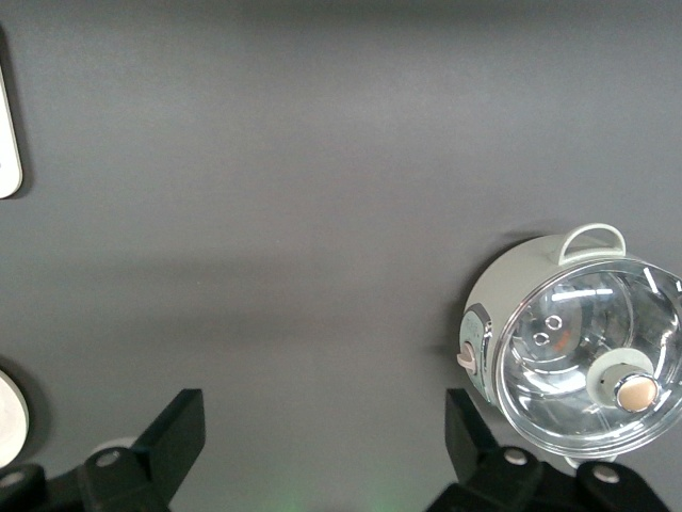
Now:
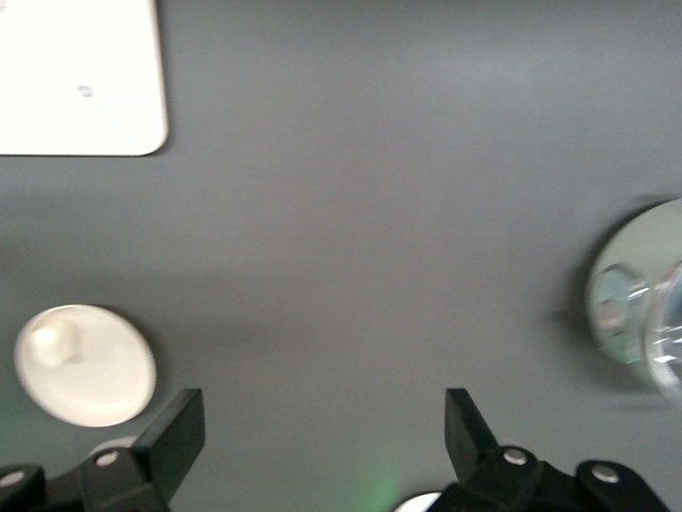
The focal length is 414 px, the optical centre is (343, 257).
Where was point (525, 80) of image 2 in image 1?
[385, 121]
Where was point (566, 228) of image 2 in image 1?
[437, 265]
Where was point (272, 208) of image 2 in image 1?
[140, 250]
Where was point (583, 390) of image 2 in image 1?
hidden
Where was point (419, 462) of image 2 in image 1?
[312, 494]
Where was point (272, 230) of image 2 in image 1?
[143, 272]
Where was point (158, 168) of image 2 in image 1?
[18, 210]
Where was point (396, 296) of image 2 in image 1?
[274, 334]
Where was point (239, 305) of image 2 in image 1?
[116, 346]
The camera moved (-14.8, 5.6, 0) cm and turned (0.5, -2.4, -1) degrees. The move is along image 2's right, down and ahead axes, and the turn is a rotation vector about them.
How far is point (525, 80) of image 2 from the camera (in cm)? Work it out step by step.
Same point in image 1: (385, 121)
Lens distortion: small
Corrected for the turn = (385, 121) rotated by (-0.5, 2.4, 1) degrees = (405, 125)
Shift in x = 405 - 525 = -120 px
Pixels from centre = 405 - 343 = 62 px
Depth = (focal length * move right - pixels from centre * move ahead) / shift = (414 * (-14.8) - 62 * 0) / (-120) = (-6127.2 - 0) / (-120) = -6127.2 / (-120) = 51.1 cm
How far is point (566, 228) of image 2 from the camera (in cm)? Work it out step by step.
Same point in image 1: (437, 265)
Lens distortion: small
Corrected for the turn = (437, 265) rotated by (-0.5, 2.4, 1) degrees = (455, 271)
Shift in x = 455 - 566 = -111 px
Pixels from centre = 455 - 343 = 112 px
Depth = (focal length * move right - pixels from centre * move ahead) / shift = (414 * (-14.8) - 112 * 0) / (-111) = (-6127.2 - 0) / (-111) = -6127.2 / (-111) = 55.2 cm
